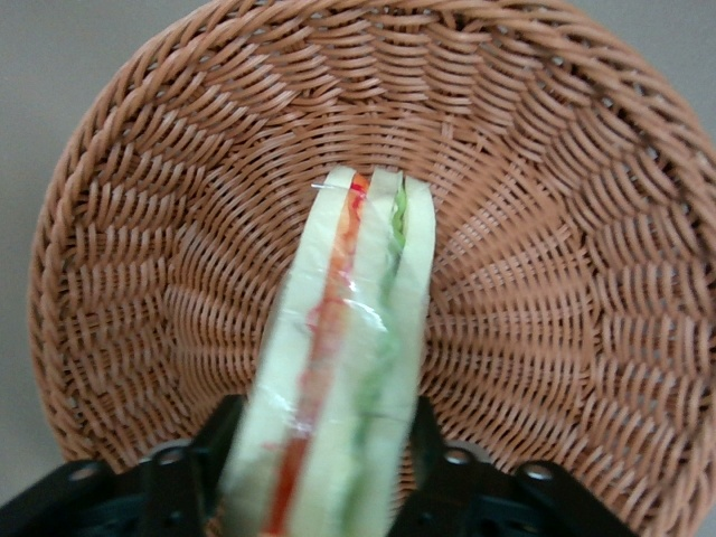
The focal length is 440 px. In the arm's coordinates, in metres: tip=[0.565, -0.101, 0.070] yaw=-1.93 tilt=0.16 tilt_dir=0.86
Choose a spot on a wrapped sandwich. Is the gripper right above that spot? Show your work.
Wrapped sandwich: pixel (348, 358)
Going straight down, the gripper lands at: (328, 413)
Error right in the picture ≈ 0.013 m
Error up in the picture ≈ 0.031 m
Picture right, in the arm's axes = (cos(yaw), sin(yaw)) = (cos(-1.93), sin(-1.93)) = (-0.352, -0.936)
Picture up, in the arm's axes = (-sin(yaw), cos(yaw)) = (0.936, -0.352)
Move = error right × picture right + error up × picture up = 0.013 × (-0.352, -0.936) + 0.031 × (0.936, -0.352) = (0.024, -0.023) m
Goal = tip + move = (0.565, -0.101) + (0.024, -0.023) = (0.589, -0.124) m
Length of the move = √(0.024² + (-0.023)²) = 0.033 m
Lined up (within 0.02 m)? 0.033 ≥ 0.02, so no
